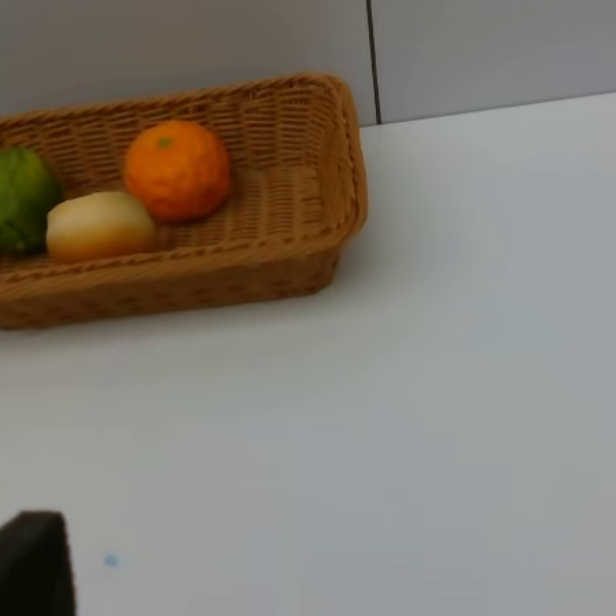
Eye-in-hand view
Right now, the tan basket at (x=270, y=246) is fifteen inches from the gripper tips.
